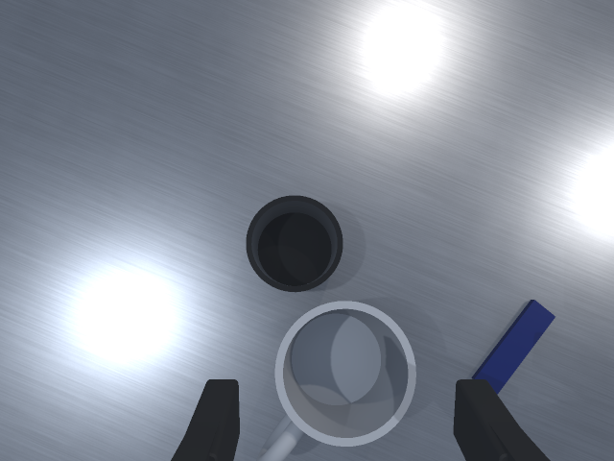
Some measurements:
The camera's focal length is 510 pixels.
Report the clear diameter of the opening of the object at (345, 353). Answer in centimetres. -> 6.6 cm
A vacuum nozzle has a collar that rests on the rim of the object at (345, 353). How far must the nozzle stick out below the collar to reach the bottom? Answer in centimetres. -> 6.4 cm
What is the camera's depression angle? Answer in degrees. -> 82 deg
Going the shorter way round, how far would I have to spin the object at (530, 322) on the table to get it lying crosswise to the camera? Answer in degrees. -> 50 deg
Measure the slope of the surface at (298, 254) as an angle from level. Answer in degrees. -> 0 deg
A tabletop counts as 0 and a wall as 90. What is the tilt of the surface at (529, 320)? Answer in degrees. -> 0 deg
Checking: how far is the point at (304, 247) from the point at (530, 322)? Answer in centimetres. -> 15.7 cm
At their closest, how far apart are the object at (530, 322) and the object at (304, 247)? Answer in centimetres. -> 11.6 cm
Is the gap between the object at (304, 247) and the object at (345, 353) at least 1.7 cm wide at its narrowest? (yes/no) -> no
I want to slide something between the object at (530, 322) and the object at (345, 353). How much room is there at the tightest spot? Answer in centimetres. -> 5.6 cm
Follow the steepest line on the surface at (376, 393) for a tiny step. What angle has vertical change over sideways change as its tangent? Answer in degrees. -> 84 deg
